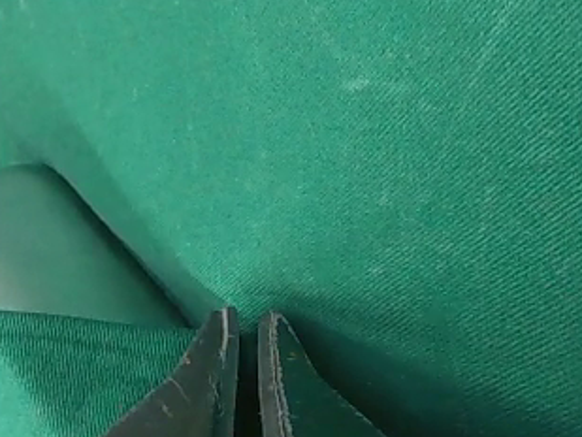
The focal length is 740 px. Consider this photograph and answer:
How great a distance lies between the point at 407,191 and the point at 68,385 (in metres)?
0.080

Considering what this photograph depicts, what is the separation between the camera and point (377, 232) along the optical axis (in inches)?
4.95

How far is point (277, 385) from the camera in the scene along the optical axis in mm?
102

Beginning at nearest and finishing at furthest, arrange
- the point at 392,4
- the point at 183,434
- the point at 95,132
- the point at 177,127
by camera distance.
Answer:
the point at 183,434 < the point at 392,4 < the point at 177,127 < the point at 95,132

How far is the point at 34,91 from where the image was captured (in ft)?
0.688

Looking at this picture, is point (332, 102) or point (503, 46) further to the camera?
point (332, 102)

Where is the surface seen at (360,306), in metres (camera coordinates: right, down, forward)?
(0.012, 0.016, 0.133)

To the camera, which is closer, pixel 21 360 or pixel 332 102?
pixel 332 102

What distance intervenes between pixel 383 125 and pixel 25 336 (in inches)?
3.46

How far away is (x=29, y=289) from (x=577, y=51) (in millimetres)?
131

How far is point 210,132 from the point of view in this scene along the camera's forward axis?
15.3 cm

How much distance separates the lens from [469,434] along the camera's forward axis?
122 mm

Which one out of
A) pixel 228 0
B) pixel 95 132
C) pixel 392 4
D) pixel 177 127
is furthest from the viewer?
pixel 95 132

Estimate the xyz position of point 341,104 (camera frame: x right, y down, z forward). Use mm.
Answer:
(8, -19, 125)

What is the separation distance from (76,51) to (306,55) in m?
0.082

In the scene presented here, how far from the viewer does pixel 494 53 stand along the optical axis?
0.102 metres

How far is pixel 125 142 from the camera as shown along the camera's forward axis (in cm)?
17.9

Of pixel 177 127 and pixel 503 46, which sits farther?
pixel 177 127

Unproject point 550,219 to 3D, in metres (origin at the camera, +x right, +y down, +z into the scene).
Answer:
(0.035, 0.000, 0.102)

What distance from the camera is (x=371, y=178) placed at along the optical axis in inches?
4.88

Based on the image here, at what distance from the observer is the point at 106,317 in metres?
0.172
